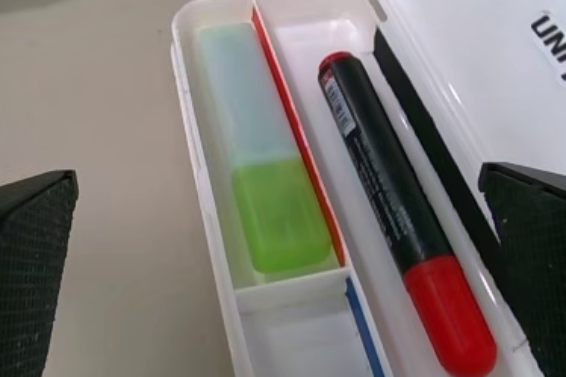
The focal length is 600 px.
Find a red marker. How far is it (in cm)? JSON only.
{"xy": [403, 208], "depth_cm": 19.9}
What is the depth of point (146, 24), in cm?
29.7
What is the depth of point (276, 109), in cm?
23.0
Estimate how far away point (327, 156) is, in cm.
24.2
